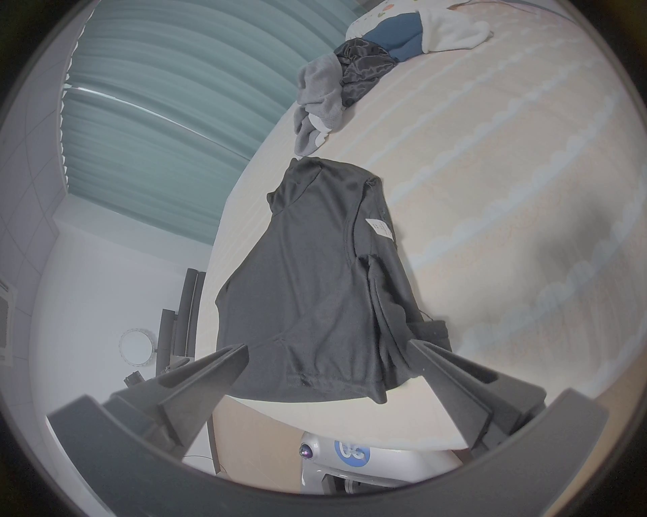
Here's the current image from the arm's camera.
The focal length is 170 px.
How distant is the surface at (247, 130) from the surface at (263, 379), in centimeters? 173.4 centimeters or so.
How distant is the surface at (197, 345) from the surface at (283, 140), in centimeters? 111.4 centimeters or so.
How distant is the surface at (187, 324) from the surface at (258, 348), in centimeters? 230.3 centimeters or so.
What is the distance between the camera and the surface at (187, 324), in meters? The surface at (187, 324) sits about 1.793 meters away.
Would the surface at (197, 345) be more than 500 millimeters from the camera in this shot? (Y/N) Y.
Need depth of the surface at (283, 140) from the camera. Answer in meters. It's about 0.616 meters away.
